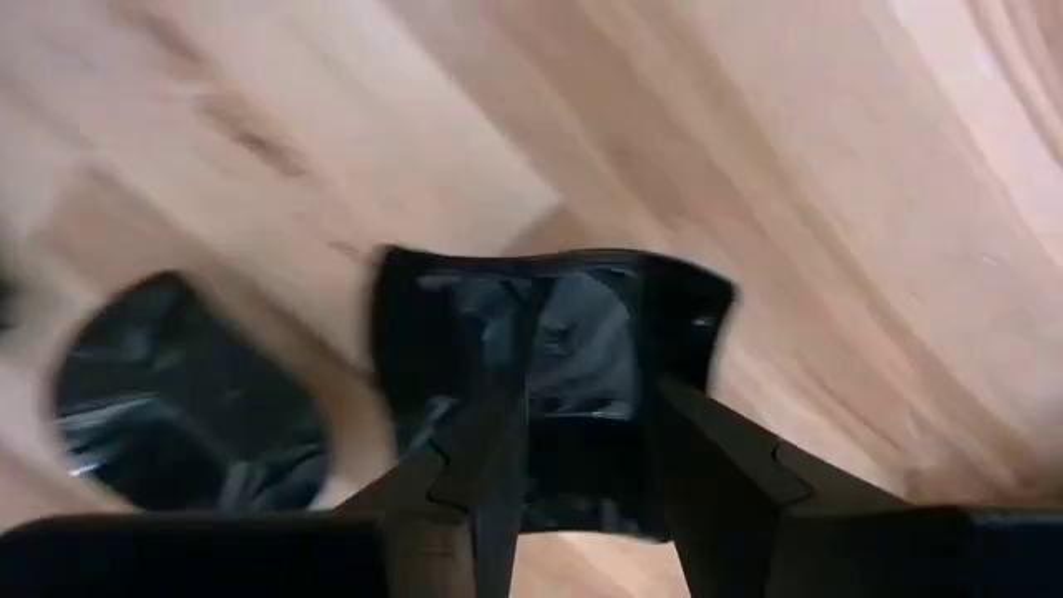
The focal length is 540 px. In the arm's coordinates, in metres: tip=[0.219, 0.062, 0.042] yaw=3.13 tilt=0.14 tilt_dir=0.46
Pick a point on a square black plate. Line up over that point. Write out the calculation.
Square black plate: pixel (580, 359)
Spot straight below the gripper: (600, 308)
Offset right in the picture ≈ -0.005 m
Offset up in the picture ≈ -0.015 m
Picture right, in the arm's axes = (cos(yaw), sin(yaw)) = (cos(3.13), sin(3.13)) = (-1.000, 0.012)
Picture up, in the arm's axes = (-sin(yaw), cos(yaw)) = (-0.012, -1.000)
Move = offset right × picture right + offset up × picture up = -0.005 × (-1.000, 0.012) + (-0.015) × (-0.012, -1.000) = (0.005, 0.015) m
Goal = tip + move = (0.219, 0.062) + (0.005, 0.015) = (0.224, 0.077) m
Distance to move = √(0.005² + 0.015²) = 0.016 m
Already lined up (within 0.02 m)? 0.016 < 0.02, so yes
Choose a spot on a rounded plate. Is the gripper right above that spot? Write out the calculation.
Rounded plate: pixel (175, 414)
Spot straight below the gripper: (600, 308)
Offset right in the picture ≈ -0.133 m
Offset up in the picture ≈ -0.043 m
Picture right, in the arm's axes = (cos(yaw), sin(yaw)) = (cos(3.13), sin(3.13)) = (-1.000, 0.012)
Picture up, in the arm's axes = (-sin(yaw), cos(yaw)) = (-0.012, -1.000)
Move = offset right × picture right + offset up × picture up = -0.133 × (-1.000, 0.012) + (-0.043) × (-0.012, -1.000) = (0.134, 0.041) m
Goal = tip + move = (0.219, 0.062) + (0.134, 0.041) = (0.353, 0.103) m
Distance to move = √(0.134² + 0.041²) = 0.140 m
Lined up (within 0.02 m)? 0.140 ≥ 0.02, so no
